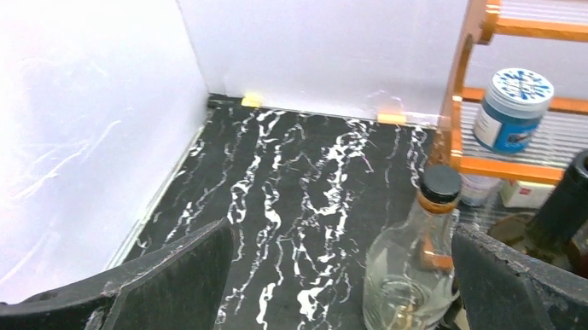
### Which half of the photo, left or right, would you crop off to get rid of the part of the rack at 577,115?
right

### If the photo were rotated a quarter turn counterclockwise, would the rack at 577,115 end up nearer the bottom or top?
top

